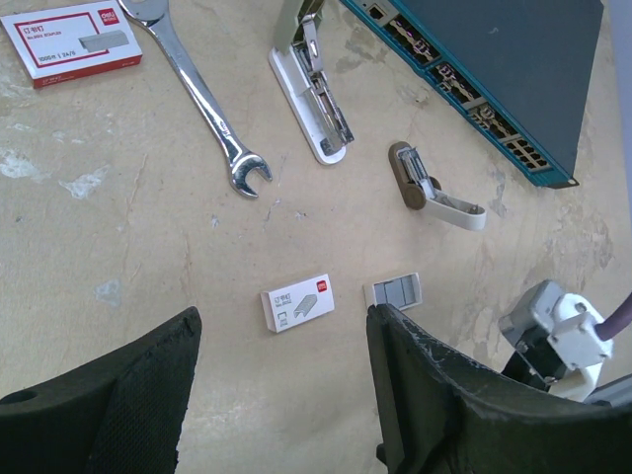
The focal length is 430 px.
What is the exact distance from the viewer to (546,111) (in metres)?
0.486

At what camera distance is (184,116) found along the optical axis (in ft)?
0.996

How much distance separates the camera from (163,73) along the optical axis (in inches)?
11.73

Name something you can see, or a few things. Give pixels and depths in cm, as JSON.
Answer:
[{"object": "small white staple box", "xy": [298, 303], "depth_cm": 32.2}, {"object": "stapler", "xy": [315, 99], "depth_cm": 33.8}, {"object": "silver wrench", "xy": [203, 97], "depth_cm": 30.9}, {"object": "red-edged staple box", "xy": [70, 41], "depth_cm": 25.5}]

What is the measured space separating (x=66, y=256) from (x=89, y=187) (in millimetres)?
45

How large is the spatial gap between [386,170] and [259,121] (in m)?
0.134

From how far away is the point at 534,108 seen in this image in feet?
1.553

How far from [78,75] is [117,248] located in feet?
0.363

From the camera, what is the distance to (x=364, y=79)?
39.9cm

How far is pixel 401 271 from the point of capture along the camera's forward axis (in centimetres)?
40.4

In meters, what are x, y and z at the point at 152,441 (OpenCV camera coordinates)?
(-0.039, 0.049, 0.100)

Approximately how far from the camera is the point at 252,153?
326 millimetres

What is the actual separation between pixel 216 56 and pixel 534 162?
1.255ft

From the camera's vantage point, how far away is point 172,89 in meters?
0.300

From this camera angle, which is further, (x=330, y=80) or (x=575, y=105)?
(x=575, y=105)

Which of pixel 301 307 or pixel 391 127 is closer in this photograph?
pixel 301 307

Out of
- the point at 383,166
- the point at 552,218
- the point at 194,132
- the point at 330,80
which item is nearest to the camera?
the point at 194,132

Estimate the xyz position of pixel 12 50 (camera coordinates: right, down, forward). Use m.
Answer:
(-0.181, -0.111, 0.250)
